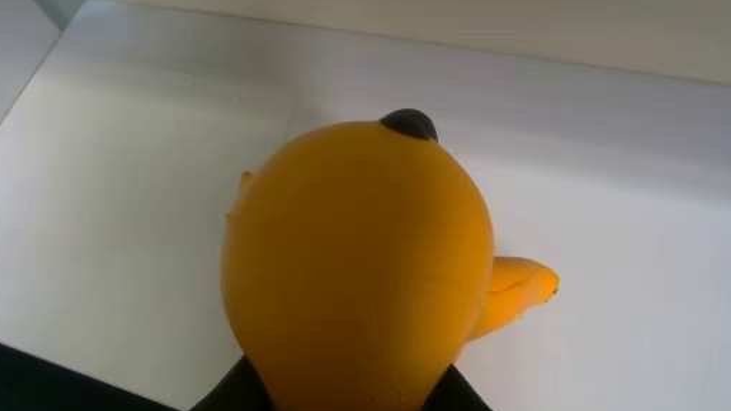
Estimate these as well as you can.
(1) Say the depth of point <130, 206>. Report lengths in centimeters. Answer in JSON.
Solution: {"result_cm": 20.7}
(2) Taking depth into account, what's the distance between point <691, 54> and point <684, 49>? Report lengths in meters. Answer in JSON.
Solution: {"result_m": 0.005}
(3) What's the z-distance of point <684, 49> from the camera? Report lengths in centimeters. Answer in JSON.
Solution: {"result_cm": 20.7}
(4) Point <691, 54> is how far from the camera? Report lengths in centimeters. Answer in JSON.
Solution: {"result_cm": 20.8}
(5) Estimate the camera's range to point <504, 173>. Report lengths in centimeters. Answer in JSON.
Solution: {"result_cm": 20.4}
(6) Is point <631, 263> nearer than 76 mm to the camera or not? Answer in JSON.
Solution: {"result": false}
